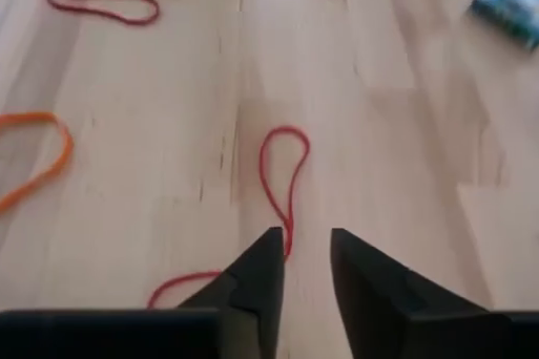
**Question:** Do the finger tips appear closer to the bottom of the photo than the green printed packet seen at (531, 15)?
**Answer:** Yes.

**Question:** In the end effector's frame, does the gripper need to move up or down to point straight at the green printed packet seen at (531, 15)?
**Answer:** Up.

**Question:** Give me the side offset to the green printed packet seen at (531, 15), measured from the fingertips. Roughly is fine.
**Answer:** 8 in right.

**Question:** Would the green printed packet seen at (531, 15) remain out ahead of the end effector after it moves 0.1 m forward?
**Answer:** Yes.

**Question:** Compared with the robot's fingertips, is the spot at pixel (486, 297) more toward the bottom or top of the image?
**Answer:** Bottom.

